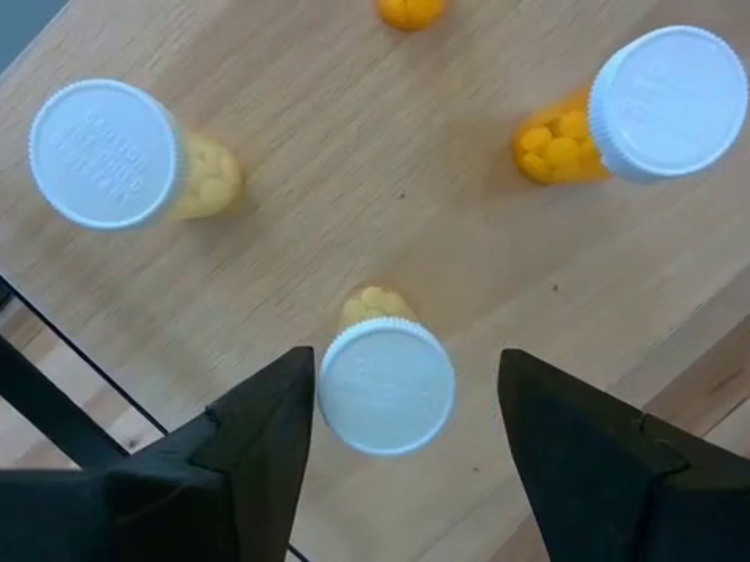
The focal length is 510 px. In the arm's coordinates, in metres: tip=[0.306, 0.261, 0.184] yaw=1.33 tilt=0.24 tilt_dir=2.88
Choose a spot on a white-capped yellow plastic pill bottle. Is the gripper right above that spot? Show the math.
White-capped yellow plastic pill bottle: at (386, 380)
Where the gripper would land: (417, 373)
Error right in the picture ≈ -0.007 m
Error up in the picture ≈ 0.003 m
Picture right, in the arm's axes = (cos(yaw), sin(yaw)) = (cos(1.33), sin(1.33)) = (0.238, 0.971)
Picture up, in the arm's axes = (-sin(yaw), cos(yaw)) = (-0.971, 0.238)
Move = error right × picture right + error up × picture up = -0.007 × (0.238, 0.971) + 0.003 × (-0.971, 0.238) = (-0.005, -0.006) m
New position = tip + move = (0.306, 0.261) + (-0.005, -0.006) = (0.301, 0.255) m
Distance to move = √((-0.005)² + (-0.006)²) = 0.008 m
Lined up (within 0.02 m)? 0.008 < 0.02, so yes
